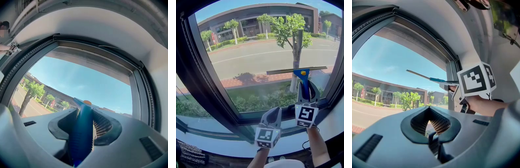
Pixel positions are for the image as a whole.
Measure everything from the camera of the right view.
Prompt: In the actual world, the point at [470, 109] is how far from the point at [453, 66]?
Response: 58.7 centimetres

Prompt: I need the depth offset of the point at [426, 48] relative to the point at [389, 65], please.
Response: 20.6 centimetres

Prompt: I need to know if the point at [470, 109] is closer than 27 centimetres to the camera. True or false?
Response: true

